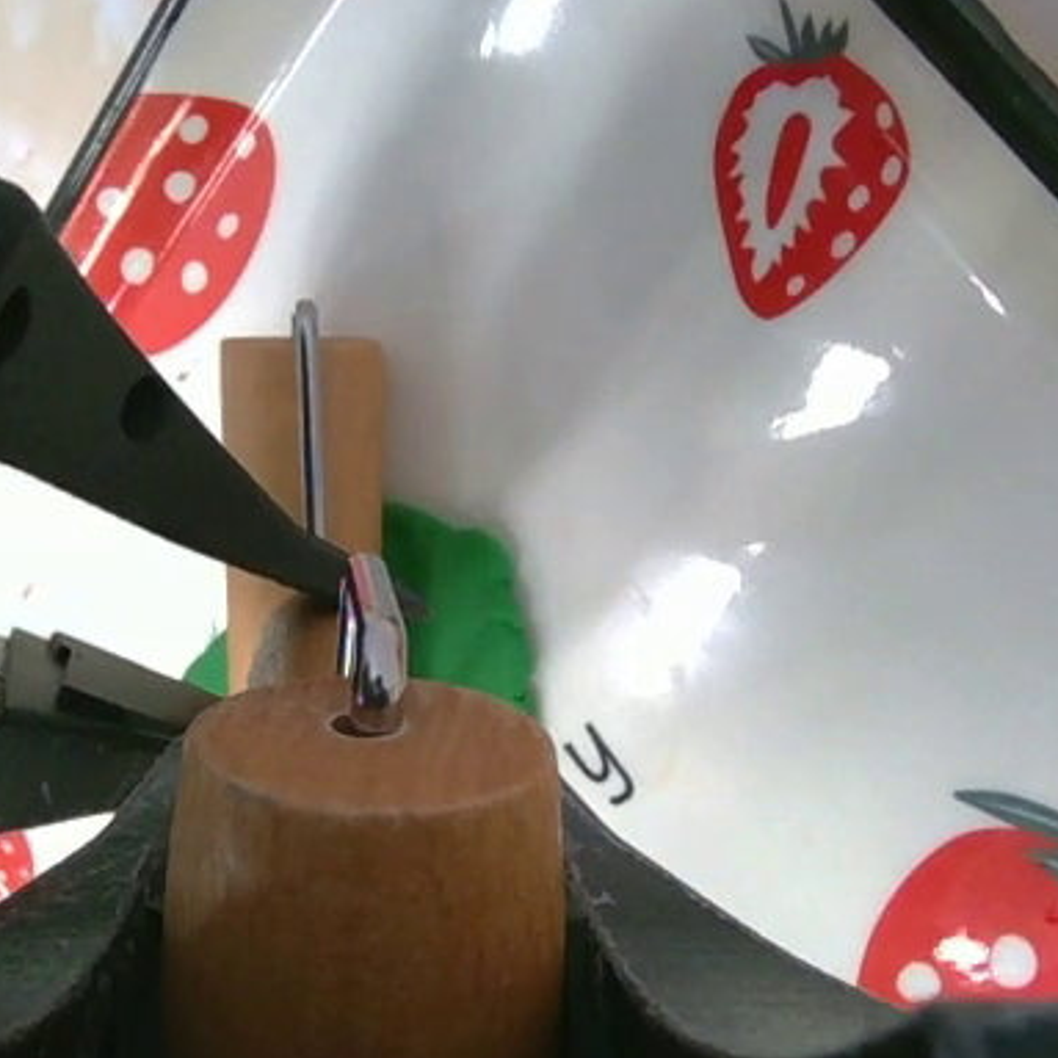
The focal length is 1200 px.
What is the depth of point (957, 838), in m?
0.197
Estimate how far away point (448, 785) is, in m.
0.087
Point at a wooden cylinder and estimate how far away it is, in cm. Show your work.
Location: (366, 860)
Endpoints: (163, 961), (561, 966)
Size in the image = √((561 - 163)² + (966 - 961)²) = 398 px
Actual size ≈ 2.6 cm
Depth = focal length × actual size / size in the image = 1200 × 2.6 / 398 = 7.8 cm
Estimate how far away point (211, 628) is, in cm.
28.3
